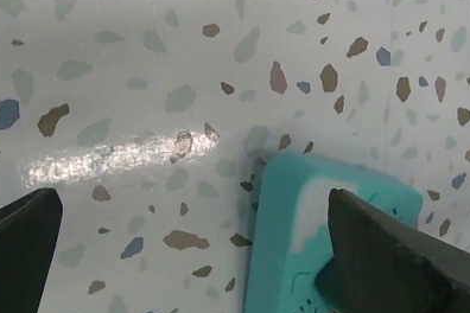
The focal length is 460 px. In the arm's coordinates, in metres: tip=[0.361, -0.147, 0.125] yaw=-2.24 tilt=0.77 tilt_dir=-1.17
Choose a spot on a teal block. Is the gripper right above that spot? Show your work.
Teal block: at (305, 261)
Where the gripper would land: (111, 133)
Gap right in the picture: about 0.103 m
Gap up in the picture: about -0.078 m
Picture right, in the arm's axes = (cos(yaw), sin(yaw)) = (cos(-2.24), sin(-2.24)) = (-0.620, -0.784)
Picture up, in the arm's axes = (-sin(yaw), cos(yaw)) = (0.784, -0.620)
Move = gap right * picture right + gap up * picture up = 0.103 * (-0.620, -0.784) + (-0.078) * (0.784, -0.620) = (-0.125, -0.032) m
Goal = tip + move = (0.361, -0.147) + (-0.125, -0.032) = (0.236, -0.179) m
Length of the move = sqrt((-0.125)^2 + (-0.032)^2) = 0.129 m
Lined up (within 0.02 m)? 0.129 >= 0.02, so no
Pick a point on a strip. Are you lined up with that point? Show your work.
Strip: at (287, 243)
Where the gripper would land: (111, 133)
Gap right in the picture: about 0.089 m
Gap up in the picture: about -0.064 m
Picture right, in the arm's axes = (cos(yaw), sin(yaw)) = (cos(-2.24), sin(-2.24)) = (-0.620, -0.784)
Picture up, in the arm's axes = (-sin(yaw), cos(yaw)) = (0.784, -0.620)
Move = gap right * picture right + gap up * picture up = 0.089 * (-0.620, -0.784) + (-0.064) * (0.784, -0.620) = (-0.105, -0.030) m
Goal = tip + move = (0.361, -0.147) + (-0.105, -0.030) = (0.256, -0.177) m
Length of the move = sqrt((-0.105)^2 + (-0.030)^2) = 0.109 m
Lined up (within 0.02 m)? 0.109 >= 0.02, so no
